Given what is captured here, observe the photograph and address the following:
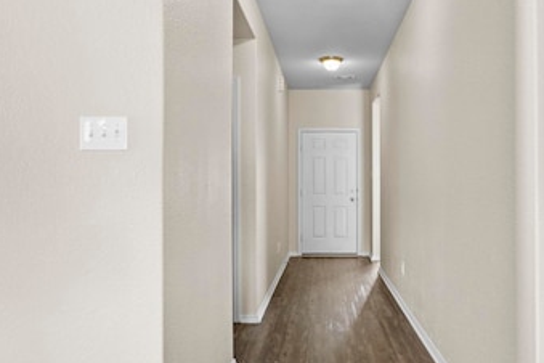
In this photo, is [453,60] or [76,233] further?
[453,60]

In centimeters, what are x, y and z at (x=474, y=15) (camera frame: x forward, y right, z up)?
(246, 100, 82)

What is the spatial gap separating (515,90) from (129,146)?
1.42m

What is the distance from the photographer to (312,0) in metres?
4.24

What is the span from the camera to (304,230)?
26.1ft

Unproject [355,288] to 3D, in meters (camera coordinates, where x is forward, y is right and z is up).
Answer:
(5.53, 0.92, -1.16)

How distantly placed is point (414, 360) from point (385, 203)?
2.79m

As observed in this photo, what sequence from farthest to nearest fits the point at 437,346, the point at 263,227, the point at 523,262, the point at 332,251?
the point at 332,251 → the point at 263,227 → the point at 437,346 → the point at 523,262

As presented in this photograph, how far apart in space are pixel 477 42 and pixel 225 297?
1888mm

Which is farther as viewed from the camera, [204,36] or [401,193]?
[401,193]

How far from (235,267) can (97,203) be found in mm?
2509

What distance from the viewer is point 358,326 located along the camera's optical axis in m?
4.05

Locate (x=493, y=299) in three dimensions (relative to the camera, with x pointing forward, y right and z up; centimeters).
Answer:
(213, 95, -51)

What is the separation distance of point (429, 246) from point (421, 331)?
27.0 inches

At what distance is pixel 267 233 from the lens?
4913 millimetres

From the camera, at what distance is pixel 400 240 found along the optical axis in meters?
4.69

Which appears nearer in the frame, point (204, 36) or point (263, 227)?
point (204, 36)

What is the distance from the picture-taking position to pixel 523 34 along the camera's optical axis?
1776 millimetres

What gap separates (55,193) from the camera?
1.88 metres

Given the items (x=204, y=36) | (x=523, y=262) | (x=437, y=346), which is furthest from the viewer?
(x=437, y=346)

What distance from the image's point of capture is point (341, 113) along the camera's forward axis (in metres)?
7.92

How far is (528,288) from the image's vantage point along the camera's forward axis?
1728 millimetres

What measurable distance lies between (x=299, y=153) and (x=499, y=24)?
5863 mm
